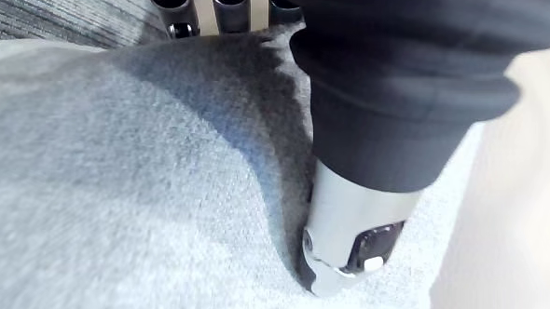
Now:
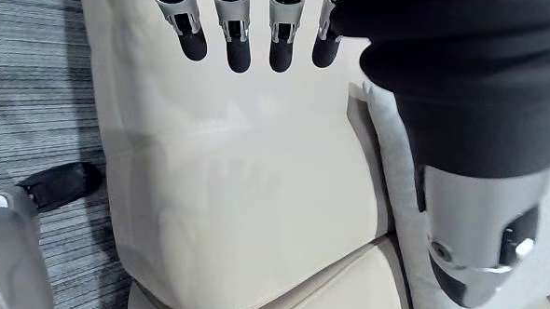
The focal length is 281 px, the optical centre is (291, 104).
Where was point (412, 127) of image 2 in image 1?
on the gripper
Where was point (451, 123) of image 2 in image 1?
on the gripper
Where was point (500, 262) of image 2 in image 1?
on the gripper
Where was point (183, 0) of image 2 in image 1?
on the gripper
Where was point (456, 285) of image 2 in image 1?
on the gripper
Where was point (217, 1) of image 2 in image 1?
on the gripper
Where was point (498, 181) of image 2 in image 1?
on the gripper
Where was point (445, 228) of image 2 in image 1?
on the gripper
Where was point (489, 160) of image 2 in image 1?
on the gripper
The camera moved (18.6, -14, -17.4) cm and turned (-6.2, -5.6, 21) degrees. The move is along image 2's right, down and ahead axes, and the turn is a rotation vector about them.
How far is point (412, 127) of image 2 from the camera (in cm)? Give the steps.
Match in image 1: it moves with the camera, so can't triangulate
Depth by eye: about 7.0 cm
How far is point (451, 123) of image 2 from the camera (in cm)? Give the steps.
Match in image 1: it moves with the camera, so can't triangulate
Depth by eye: about 6.2 cm
